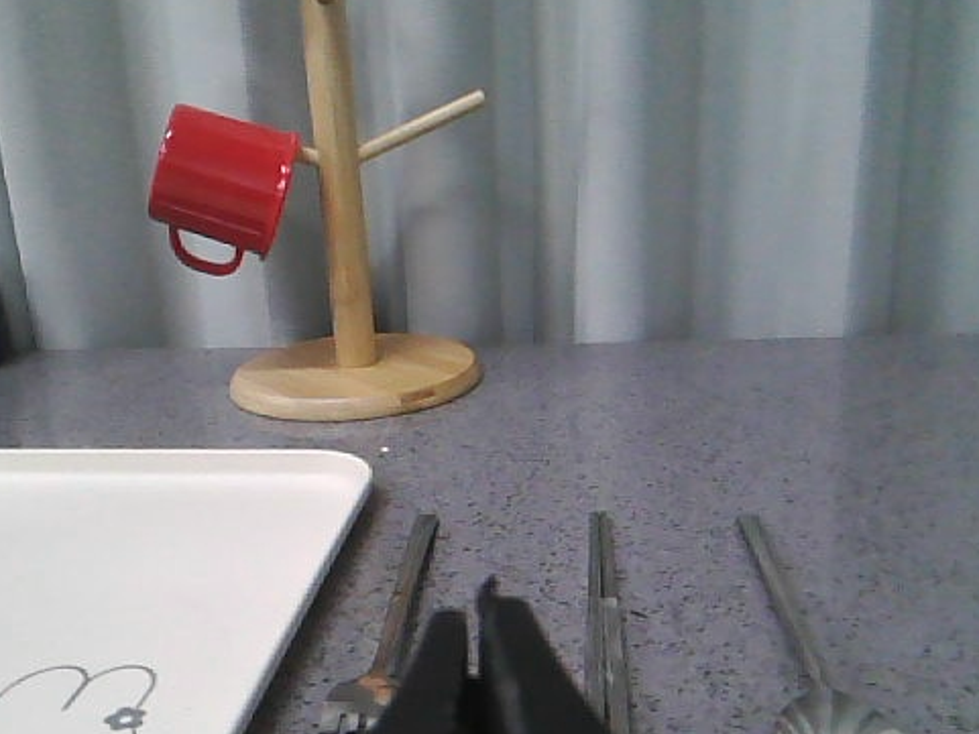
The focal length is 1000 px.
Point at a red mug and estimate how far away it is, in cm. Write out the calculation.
Pixel: (220, 179)
Opposite edges: (153, 177), (281, 211)
Apparent size = sqrt((281 - 153)**2 + (211 - 177)**2) = 132 px
Physical size ~ 6.7 cm
Distance = focal length * physical size / apparent size = 1000 * 6.7 / 132 = 50.8 cm
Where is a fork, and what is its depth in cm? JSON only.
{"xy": [357, 702], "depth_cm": 26.6}
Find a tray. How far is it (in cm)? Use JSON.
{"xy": [49, 667], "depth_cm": 32.4}
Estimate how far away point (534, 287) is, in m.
0.685
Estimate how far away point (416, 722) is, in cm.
8.6
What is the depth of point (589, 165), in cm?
63.8
